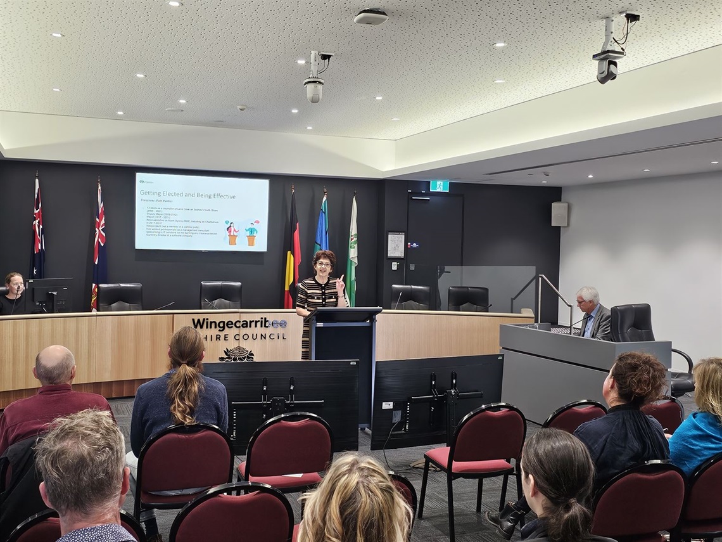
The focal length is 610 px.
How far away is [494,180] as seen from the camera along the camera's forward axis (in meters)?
10.1

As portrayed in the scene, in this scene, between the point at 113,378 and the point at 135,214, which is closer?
the point at 113,378

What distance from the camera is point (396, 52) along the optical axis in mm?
5395

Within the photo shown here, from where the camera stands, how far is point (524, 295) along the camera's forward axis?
7609 mm

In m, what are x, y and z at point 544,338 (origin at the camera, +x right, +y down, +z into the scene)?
(1.76, 0.65, 5.83)

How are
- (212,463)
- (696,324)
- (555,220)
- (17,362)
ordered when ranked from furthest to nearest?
(555,220) > (696,324) > (17,362) > (212,463)

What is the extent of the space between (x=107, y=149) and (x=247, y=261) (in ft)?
8.47

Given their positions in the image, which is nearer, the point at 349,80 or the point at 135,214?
the point at 349,80

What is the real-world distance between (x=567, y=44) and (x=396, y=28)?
1511 mm

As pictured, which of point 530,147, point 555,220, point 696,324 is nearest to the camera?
point 530,147

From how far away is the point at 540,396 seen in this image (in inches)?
231

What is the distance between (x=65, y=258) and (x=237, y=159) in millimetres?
2859

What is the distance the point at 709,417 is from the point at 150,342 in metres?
5.57

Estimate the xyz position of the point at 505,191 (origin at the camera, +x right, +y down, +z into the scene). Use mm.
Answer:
(2529, -1395, 10641)

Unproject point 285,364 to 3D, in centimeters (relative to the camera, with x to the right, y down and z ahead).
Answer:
(-44, 54, 354)

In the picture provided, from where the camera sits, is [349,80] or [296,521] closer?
[296,521]

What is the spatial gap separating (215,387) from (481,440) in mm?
1455

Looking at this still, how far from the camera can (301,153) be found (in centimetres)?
965

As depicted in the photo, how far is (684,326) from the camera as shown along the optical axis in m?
8.66

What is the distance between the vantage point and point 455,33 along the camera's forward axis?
488 centimetres

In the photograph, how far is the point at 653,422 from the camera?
2.68 m

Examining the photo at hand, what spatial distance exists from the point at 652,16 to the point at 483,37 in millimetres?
1239

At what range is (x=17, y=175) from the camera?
333 inches
